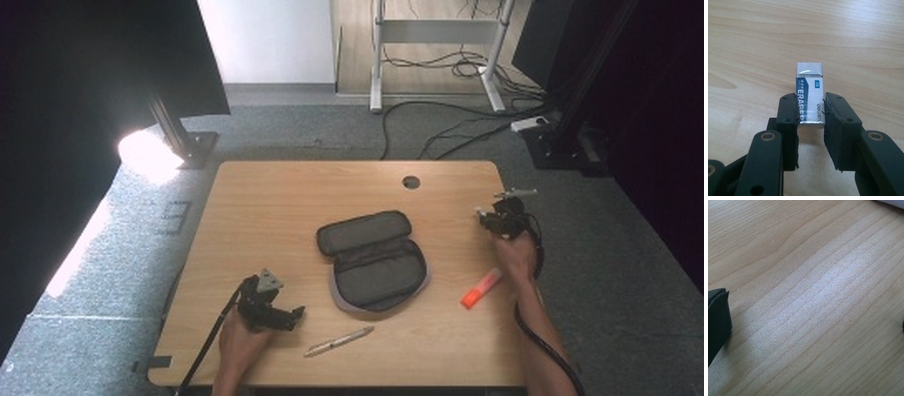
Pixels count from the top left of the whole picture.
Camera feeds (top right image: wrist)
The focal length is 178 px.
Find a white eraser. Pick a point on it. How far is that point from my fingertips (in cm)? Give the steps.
Where the fingertips would meet: at (809, 108), depth ≈ 11.2 cm
White eraser: at (808, 82), depth ≈ 10.1 cm
Forward = object depth - fingertip depth = 10.1 - 11.2 = -1.1 cm
Right of the fingertips ≈ -0.1 cm
Down from the fingertips ≈ -1.5 cm
Total distance = √(forward² + right² + down²) = √((-1.1)² + (-0.1)² + (-1.5)²) = 1.9 cm
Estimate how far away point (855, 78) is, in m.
0.147
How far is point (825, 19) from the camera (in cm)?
17.8
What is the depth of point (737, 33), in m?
0.170
